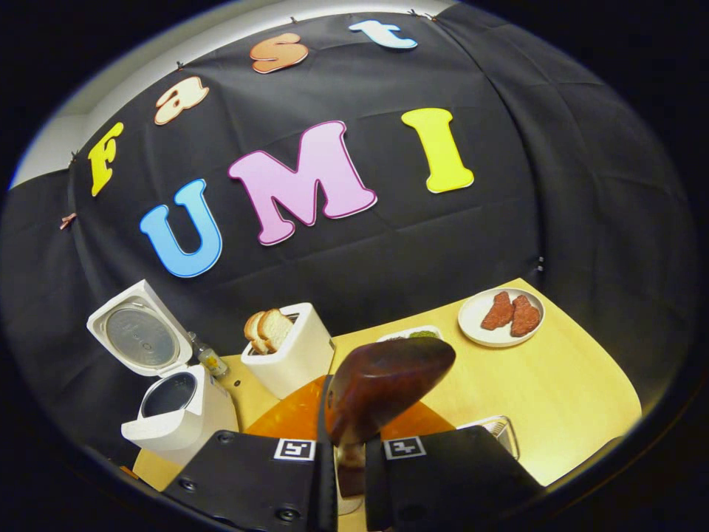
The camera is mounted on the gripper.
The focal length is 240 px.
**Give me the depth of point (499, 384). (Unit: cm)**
31.2 cm

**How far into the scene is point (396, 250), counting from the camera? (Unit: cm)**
68.2 cm

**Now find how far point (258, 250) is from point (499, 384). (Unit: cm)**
70.1 cm

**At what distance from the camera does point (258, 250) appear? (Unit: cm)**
65.0 cm

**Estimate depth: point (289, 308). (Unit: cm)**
56.1 cm

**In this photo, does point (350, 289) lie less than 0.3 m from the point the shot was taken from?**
no

